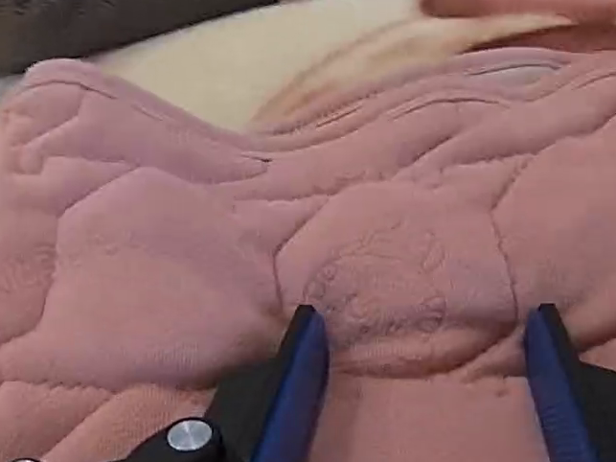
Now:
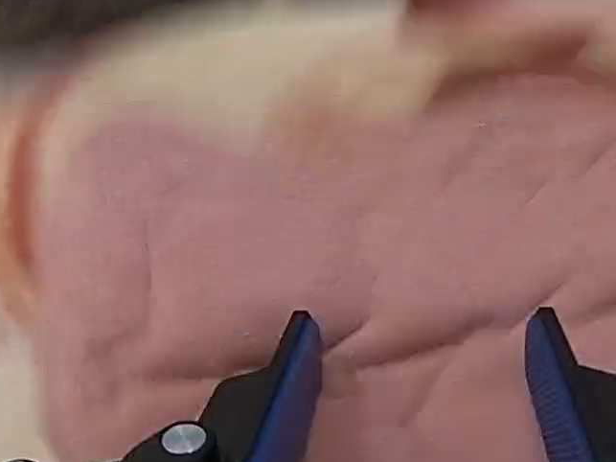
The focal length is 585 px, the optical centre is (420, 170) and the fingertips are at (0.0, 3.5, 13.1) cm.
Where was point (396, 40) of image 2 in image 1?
[413, 35]
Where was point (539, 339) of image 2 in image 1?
[541, 336]
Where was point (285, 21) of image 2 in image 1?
[299, 18]
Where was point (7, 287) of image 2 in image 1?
out of view
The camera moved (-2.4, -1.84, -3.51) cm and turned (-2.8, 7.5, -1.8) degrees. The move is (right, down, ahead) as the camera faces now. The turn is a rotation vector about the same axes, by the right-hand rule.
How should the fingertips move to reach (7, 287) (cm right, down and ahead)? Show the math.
Same point in image 1: out of view, so can't triangulate
Depth ≈ 19.3 cm
Right of the camera ≈ -17.0 cm
Down from the camera ≈ 4.8 cm
Offset = (right, down, depth) − fingertips = (-17.0, 4.8, 19.3) − (0.0, 3.5, 13.1) = (-17.0, 1.3, 6.2) cm
Would the fingertips close on that exact spot? no
